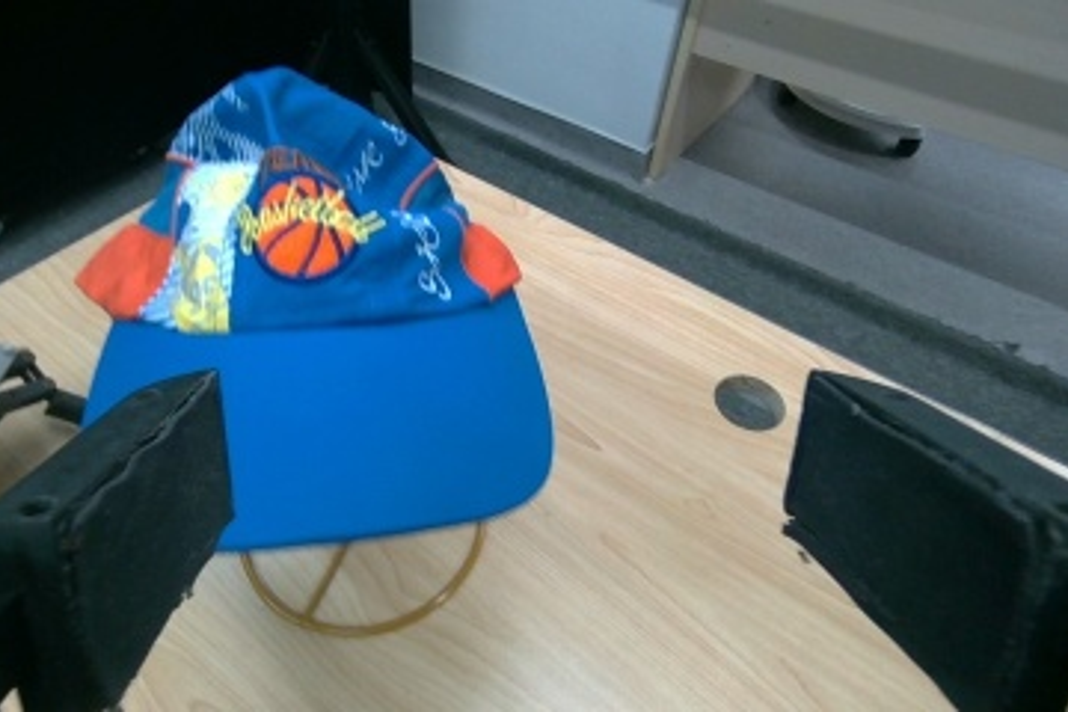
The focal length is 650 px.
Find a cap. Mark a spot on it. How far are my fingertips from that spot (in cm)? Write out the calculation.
Where the fingertips would meet: pixel (503, 393), depth ≈ 11.2 cm
Cap: pixel (307, 274), depth ≈ 19.3 cm
Forward = object depth - fingertip depth = 19.3 - 11.2 = 8.1 cm
Right of the fingertips ≈ -5.2 cm
Down from the fingertips ≈ -3.1 cm
Total distance = √(forward² + right² + down²) = √(8.1² + (-5.2)² + (-3.1)²) = 10.1 cm
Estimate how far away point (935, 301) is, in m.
1.318
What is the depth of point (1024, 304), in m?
1.303
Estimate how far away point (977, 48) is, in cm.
106.5
